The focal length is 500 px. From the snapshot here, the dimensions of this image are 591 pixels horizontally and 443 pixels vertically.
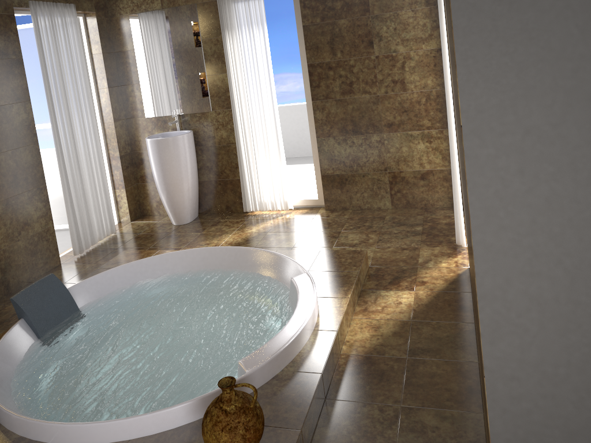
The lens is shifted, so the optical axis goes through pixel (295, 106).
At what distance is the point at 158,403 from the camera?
2.23 m

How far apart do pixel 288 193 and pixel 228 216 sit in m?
0.67

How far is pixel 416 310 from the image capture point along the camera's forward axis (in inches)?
113

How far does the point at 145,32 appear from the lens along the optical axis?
5096 mm

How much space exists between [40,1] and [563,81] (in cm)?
453

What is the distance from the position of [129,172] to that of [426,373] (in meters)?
3.85

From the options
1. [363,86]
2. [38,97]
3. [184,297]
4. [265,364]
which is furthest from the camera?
[38,97]

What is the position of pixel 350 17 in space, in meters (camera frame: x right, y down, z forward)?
(0.49, -0.81, 4.49)

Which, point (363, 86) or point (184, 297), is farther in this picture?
point (363, 86)

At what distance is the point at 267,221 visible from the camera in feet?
15.5

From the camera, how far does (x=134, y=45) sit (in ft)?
16.9

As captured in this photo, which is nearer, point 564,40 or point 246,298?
point 564,40

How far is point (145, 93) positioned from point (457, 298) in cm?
362

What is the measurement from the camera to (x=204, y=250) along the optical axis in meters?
3.67

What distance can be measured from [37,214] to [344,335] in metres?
2.81

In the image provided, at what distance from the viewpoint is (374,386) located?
2.28 m

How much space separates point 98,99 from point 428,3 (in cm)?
338

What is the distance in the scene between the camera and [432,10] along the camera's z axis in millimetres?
4277

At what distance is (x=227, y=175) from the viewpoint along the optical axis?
5070mm

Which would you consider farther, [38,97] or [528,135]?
[38,97]

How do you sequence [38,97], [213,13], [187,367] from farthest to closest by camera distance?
[38,97] > [213,13] > [187,367]

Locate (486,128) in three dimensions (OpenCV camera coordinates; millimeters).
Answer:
(249, 29, 649)

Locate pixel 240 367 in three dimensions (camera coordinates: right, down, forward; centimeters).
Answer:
(-25, 117, 223)
